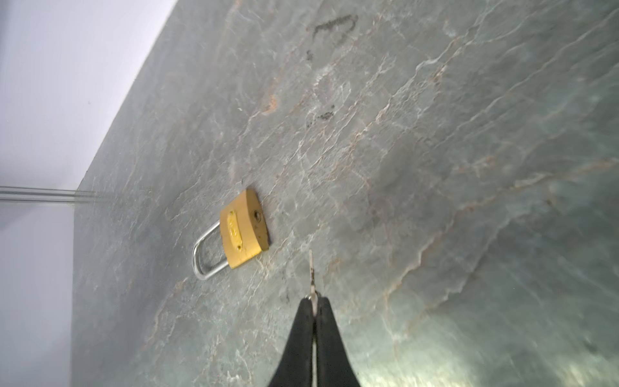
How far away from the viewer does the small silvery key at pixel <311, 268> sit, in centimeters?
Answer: 16.8
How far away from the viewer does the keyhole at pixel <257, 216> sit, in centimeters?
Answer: 19.9
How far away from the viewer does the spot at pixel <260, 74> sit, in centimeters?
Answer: 22.4
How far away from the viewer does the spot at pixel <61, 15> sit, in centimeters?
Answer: 36.2
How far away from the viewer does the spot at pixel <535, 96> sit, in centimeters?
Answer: 10.7
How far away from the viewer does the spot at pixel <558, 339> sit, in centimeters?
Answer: 9.5
